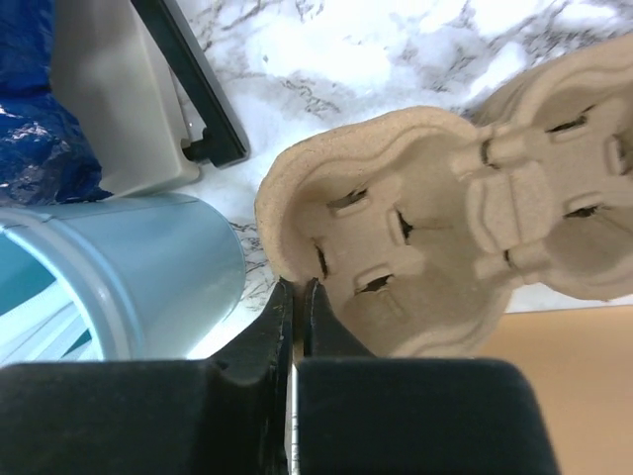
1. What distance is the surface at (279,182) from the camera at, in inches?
5.6 inches.
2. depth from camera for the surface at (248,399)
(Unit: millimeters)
44 millimeters.
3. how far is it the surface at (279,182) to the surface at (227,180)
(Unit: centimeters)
13.5 centimeters.
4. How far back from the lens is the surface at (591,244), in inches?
7.3 inches.
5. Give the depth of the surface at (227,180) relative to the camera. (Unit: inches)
10.5 inches.
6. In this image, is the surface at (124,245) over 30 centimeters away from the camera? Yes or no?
No.
